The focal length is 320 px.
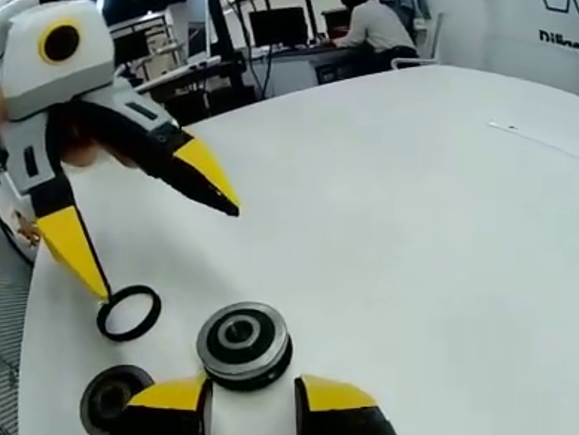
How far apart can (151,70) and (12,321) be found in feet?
13.385

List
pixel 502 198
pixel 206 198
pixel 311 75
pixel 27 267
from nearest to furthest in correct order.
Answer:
pixel 206 198, pixel 502 198, pixel 27 267, pixel 311 75

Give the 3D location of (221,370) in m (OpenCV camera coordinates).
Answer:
(-0.027, 0.064, 0.119)

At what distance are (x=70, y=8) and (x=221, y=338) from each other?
19.9 centimetres

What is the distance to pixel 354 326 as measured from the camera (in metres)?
0.148

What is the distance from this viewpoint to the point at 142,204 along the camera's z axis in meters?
0.315

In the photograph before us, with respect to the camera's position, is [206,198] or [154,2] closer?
[206,198]

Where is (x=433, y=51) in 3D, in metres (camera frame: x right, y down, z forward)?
(0.979, -1.073, 1.698)

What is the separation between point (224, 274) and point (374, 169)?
180mm

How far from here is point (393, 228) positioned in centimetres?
21.1

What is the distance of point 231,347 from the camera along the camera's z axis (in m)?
0.125

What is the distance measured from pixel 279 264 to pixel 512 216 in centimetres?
18.2

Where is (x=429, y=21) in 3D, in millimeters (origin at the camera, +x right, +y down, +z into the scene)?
(1034, -1361, 1743)

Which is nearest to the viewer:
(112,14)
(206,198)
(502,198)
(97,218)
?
(206,198)

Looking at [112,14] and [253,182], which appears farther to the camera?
[112,14]

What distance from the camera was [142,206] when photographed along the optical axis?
1.015 ft

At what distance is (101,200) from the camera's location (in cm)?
35.2

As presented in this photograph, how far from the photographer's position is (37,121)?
13.7 cm

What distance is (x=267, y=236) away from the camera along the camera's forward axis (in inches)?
8.90

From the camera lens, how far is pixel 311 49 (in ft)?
6.699

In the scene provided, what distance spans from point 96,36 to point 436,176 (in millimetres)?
288

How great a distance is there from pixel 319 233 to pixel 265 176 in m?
0.119

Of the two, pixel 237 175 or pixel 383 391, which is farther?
pixel 237 175
